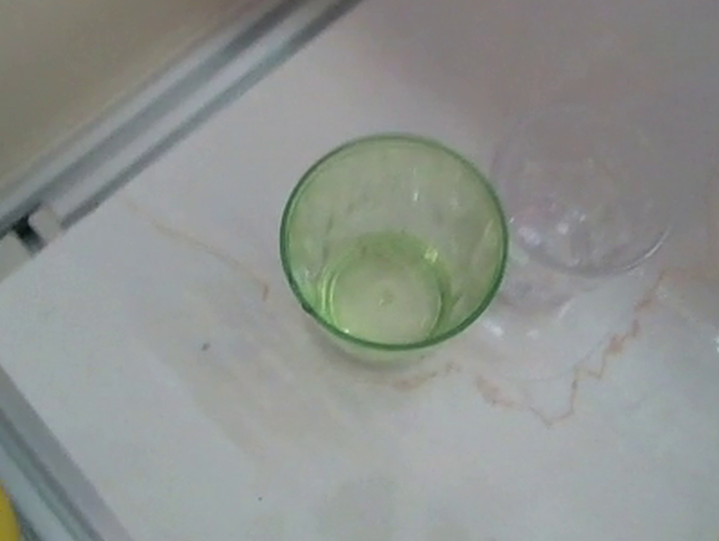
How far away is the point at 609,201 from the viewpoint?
1.038 ft

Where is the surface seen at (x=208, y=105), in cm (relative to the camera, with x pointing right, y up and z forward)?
(-7.4, 8.1, 34.6)

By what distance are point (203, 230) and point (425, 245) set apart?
97 millimetres

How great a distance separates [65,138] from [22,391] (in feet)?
0.441

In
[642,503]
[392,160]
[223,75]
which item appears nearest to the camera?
[392,160]

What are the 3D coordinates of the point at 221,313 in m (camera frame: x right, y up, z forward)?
(-0.058, -0.018, 0.300)

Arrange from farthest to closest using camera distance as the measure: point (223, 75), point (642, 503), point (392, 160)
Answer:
point (223, 75) → point (642, 503) → point (392, 160)

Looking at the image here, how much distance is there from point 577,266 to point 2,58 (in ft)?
0.868

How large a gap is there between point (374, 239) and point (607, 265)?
0.101 meters

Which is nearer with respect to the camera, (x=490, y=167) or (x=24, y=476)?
(x=24, y=476)

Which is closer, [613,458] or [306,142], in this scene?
[613,458]

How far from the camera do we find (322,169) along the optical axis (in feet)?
0.791

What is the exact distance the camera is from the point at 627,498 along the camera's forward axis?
0.278 meters

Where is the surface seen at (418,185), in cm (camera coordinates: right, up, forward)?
(2.2, 3.1, 26.1)

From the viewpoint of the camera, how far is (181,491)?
0.279 m

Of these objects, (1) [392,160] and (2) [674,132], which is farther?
(2) [674,132]

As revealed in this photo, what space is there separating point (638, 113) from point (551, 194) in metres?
0.062

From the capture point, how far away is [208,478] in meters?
0.280

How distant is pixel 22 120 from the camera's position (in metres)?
0.338

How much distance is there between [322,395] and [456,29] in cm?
18.8

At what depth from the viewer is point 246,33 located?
0.368 m

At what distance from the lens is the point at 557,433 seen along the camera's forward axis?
0.936 ft

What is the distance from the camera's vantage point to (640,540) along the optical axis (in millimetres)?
273
